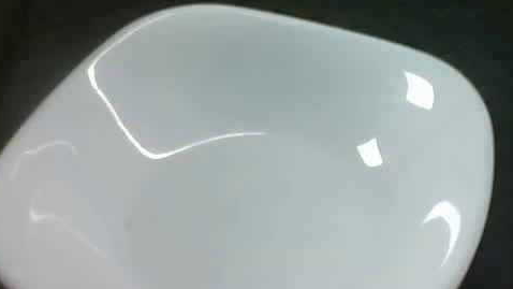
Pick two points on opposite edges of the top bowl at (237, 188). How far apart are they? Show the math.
Real size ≈ 13.2 cm
Edges: (7, 147), (474, 250)
Size in pixels = √((474 − 7)² + (250 − 147)²) = 478 px
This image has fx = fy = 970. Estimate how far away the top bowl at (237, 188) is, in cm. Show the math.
Distance = focal length × real size / size in pixels = 970 × 13.2 / 478 = 26.8 cm
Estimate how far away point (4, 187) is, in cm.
26.1
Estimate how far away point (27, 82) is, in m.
0.342
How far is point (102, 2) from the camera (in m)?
0.379
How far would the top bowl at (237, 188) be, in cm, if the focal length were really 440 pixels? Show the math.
Distance = focal length × real size / size in pixels = 440 × 13.2 / 478 = 12.2 cm
